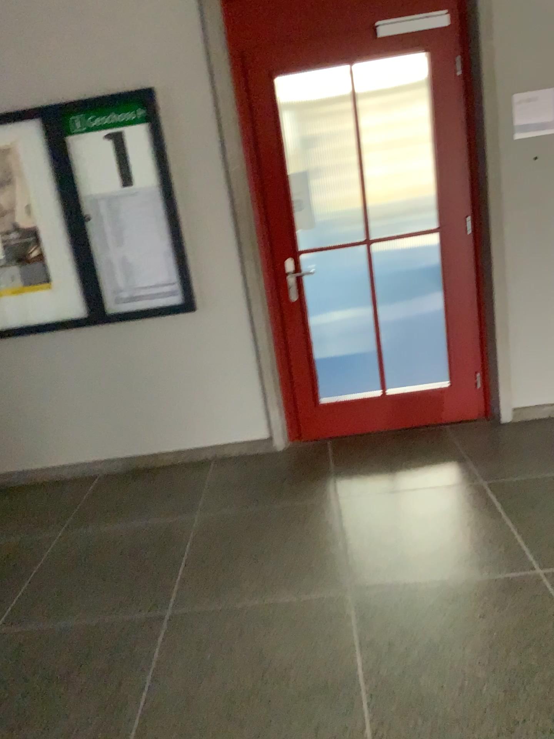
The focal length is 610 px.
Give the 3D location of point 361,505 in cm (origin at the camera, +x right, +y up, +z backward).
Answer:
(39, -66, -282)

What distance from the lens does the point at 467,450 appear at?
3176 millimetres

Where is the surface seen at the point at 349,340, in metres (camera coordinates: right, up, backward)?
(0.41, 0.12, -3.43)

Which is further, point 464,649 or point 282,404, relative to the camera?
point 282,404

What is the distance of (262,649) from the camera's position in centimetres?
201

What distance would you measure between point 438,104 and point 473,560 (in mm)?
2198

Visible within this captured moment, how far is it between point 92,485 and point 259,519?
1.13 metres

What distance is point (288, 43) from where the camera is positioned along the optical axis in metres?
3.06

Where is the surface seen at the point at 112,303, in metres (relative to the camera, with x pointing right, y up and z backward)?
(-0.89, 0.32, -3.37)

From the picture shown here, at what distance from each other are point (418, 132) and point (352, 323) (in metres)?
1.04

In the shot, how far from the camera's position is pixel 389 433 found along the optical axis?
3.53 meters

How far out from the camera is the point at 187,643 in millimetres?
2088

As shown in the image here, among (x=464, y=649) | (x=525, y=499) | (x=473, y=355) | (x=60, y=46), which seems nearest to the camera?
(x=464, y=649)

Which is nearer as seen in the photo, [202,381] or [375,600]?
[375,600]

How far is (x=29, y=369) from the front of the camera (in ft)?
11.5

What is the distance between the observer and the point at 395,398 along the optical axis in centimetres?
351

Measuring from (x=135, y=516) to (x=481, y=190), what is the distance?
7.92 ft

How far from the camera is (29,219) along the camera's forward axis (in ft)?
10.7

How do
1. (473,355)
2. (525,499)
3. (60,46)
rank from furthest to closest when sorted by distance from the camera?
(473,355), (60,46), (525,499)

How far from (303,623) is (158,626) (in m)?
0.52

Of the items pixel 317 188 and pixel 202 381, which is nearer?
pixel 317 188

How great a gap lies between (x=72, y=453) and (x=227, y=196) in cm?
174

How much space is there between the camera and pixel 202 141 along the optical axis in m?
3.12
